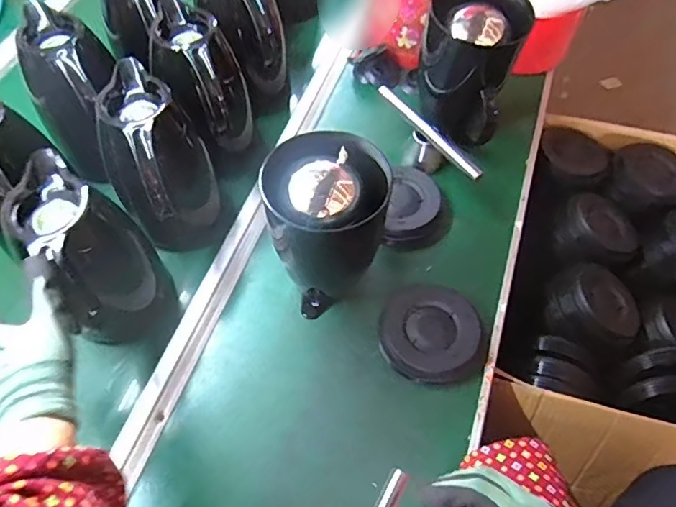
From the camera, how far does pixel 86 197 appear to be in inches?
18.69

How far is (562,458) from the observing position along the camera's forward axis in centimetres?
62.2

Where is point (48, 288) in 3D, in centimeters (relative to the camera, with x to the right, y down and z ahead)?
(-24.1, 2.9, 41.2)

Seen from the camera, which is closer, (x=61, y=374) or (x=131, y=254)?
(x=61, y=374)

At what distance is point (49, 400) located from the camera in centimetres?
37.0

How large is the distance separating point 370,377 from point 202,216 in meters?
0.30

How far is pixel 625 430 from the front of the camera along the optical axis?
58.4 centimetres

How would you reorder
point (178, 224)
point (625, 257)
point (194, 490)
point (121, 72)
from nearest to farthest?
point (194, 490) < point (121, 72) < point (178, 224) < point (625, 257)

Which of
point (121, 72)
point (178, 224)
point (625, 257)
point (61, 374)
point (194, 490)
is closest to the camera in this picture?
point (61, 374)

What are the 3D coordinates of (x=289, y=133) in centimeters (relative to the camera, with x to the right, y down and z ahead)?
(-7.9, -19.2, 81.7)

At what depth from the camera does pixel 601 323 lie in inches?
25.99

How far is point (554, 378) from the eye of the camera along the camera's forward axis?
643mm

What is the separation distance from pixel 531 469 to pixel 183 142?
50.1 centimetres

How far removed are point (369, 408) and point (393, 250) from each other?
21.6 centimetres

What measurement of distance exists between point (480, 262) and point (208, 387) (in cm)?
38.3

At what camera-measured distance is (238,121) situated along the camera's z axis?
27.86 inches

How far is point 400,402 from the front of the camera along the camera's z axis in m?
0.56

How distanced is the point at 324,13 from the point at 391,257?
79.6cm

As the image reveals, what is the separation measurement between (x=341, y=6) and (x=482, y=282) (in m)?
0.81

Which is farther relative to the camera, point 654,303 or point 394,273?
point 654,303

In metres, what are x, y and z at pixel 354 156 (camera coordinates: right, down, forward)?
(0.017, -0.101, 0.533)

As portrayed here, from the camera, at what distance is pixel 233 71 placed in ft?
2.20

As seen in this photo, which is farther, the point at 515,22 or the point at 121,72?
the point at 515,22
